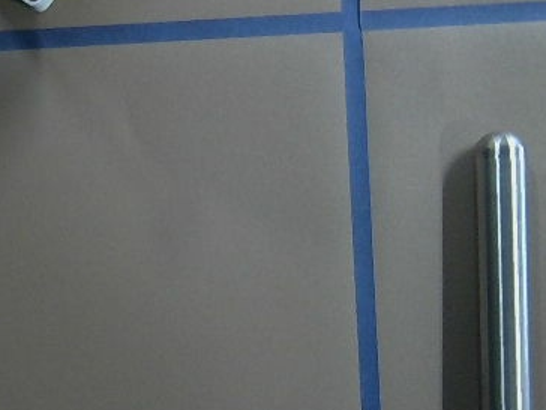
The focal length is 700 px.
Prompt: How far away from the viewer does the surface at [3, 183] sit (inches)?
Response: I'd say 13.2 in.

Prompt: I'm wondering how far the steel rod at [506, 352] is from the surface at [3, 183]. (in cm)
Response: Straight line: 26.2 cm.

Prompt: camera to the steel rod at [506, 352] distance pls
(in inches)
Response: I'd estimate 14.0 in.

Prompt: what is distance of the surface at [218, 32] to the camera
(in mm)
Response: The depth is 347 mm.

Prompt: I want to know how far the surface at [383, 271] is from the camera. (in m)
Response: Depth: 0.360 m.

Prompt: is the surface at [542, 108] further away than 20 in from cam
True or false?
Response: False

